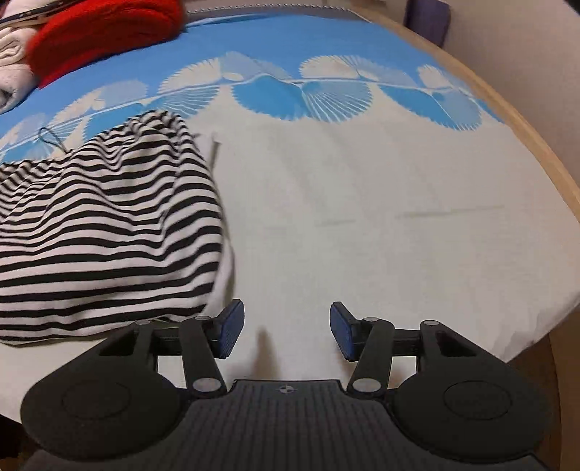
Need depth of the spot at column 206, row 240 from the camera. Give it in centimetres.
Approximately 22.4 cm.
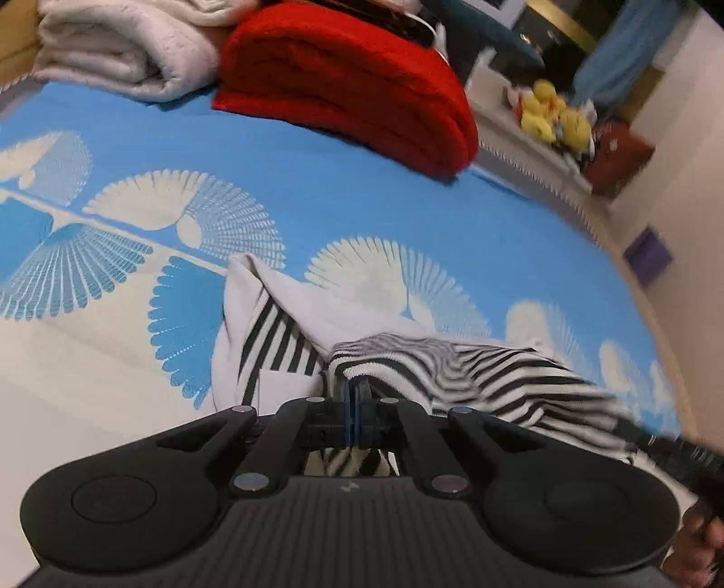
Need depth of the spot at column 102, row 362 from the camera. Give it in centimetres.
Approximately 22.3 cm.
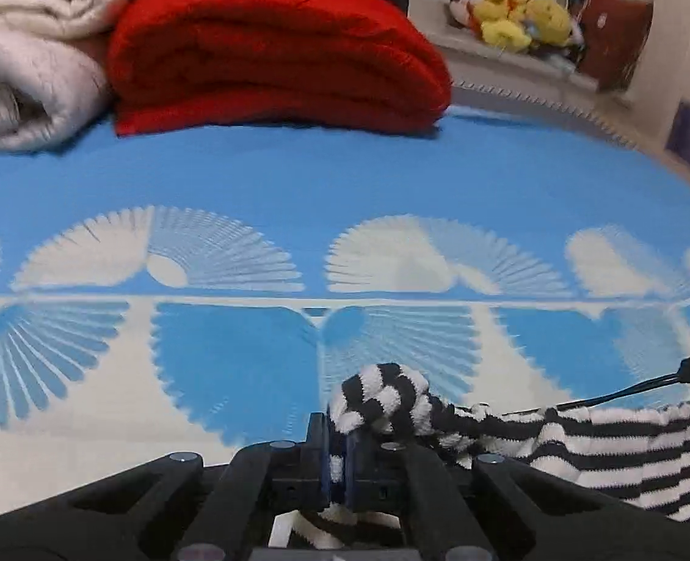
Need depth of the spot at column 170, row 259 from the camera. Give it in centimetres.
Approximately 39.0 cm.
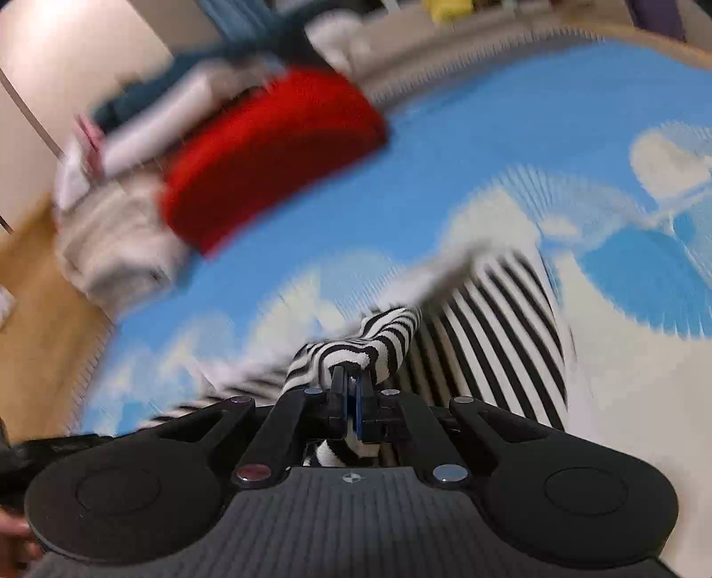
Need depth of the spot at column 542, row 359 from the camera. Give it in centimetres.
Approximately 24.4 cm.
